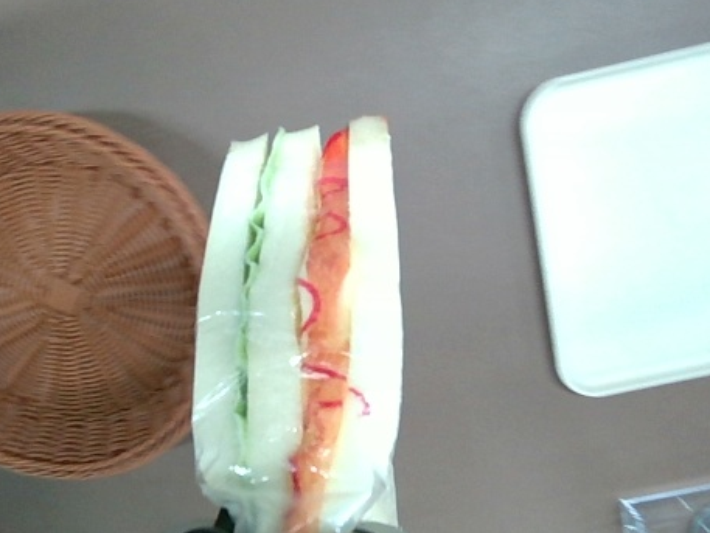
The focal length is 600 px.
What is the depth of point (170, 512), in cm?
56.4
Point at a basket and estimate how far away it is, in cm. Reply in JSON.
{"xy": [31, 244], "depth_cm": 48.6}
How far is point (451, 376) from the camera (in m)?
0.525
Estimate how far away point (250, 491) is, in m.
0.126
